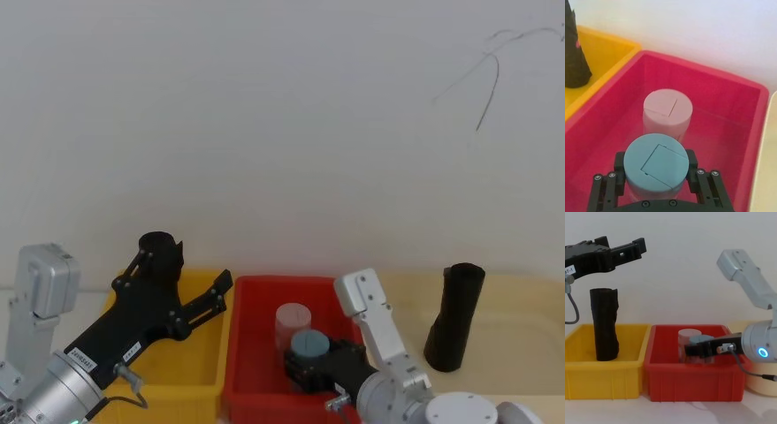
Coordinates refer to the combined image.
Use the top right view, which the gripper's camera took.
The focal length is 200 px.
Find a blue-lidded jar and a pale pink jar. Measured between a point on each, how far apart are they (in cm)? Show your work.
Blue-lidded jar: at (656, 167), depth ≈ 14.7 cm
Pale pink jar: at (667, 114), depth ≈ 19.2 cm
Offset across the image ≈ 4.3 cm
Depth offset = 19.2 - 14.7 = 4.5 cm
Distance = sqrt(offset across the image^2 + depth offset^2) = sqrt(4.3^2 + 4.5^2) = 6.2 cm
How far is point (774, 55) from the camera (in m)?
0.260
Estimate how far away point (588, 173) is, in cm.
23.6
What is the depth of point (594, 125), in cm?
23.4
